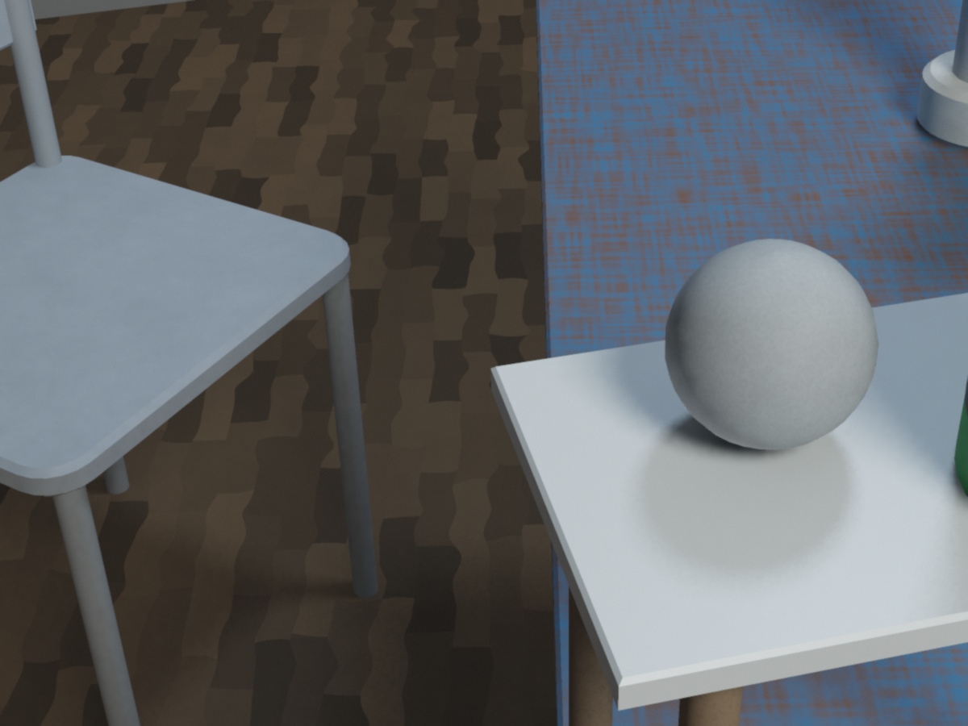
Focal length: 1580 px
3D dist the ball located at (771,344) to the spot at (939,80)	0.691 meters.
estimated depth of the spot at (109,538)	1.910 meters.
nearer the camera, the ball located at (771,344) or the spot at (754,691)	The ball located at (771,344).
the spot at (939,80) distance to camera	0.936 meters.
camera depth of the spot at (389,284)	2.362 meters.
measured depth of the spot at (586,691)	0.402 meters.
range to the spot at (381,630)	1.768 meters.
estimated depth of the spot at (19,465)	1.289 meters.
